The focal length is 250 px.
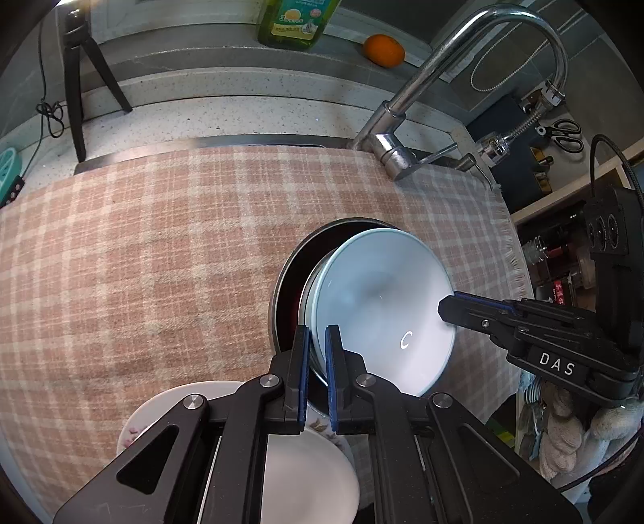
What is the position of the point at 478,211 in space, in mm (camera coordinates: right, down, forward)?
(303, -103, 383)

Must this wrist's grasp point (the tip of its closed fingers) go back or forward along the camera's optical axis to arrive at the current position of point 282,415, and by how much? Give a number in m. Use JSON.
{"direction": "back", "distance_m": 0.064}

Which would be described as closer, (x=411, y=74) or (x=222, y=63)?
(x=222, y=63)

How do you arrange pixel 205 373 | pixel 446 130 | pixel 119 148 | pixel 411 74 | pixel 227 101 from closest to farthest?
pixel 205 373 → pixel 119 148 → pixel 227 101 → pixel 411 74 → pixel 446 130

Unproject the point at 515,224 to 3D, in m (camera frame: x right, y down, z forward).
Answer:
(0.451, -0.095, 0.419)

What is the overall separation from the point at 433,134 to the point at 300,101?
321 mm

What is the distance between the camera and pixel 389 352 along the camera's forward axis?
0.16 m

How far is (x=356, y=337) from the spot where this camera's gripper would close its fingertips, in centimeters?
3.3

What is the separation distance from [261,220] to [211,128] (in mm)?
175

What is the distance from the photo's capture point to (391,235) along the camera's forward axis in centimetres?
15.3

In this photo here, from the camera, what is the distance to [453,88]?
448mm

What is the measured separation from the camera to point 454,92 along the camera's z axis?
0.45 metres

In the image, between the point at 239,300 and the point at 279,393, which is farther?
the point at 239,300

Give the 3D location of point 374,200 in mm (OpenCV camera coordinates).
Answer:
(70, -79, 284)

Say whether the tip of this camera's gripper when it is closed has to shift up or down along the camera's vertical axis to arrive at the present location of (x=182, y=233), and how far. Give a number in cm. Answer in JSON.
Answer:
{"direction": "up", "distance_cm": 6.3}

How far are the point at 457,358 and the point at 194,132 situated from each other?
18.19 inches

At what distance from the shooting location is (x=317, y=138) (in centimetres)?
32.8

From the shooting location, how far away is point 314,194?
25.7 cm

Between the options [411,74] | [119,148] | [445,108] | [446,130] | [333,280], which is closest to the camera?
[333,280]

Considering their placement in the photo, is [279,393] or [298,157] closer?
[279,393]

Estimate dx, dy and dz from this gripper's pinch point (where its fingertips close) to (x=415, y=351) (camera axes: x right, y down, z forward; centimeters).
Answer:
(7.1, 2.6, 2.7)

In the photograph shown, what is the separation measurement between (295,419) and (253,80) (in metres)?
0.40

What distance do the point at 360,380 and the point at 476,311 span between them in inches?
4.15

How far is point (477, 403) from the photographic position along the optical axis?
0.28 metres

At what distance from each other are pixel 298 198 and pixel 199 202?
100 mm

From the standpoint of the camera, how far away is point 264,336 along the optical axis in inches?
7.76

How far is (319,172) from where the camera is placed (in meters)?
0.27
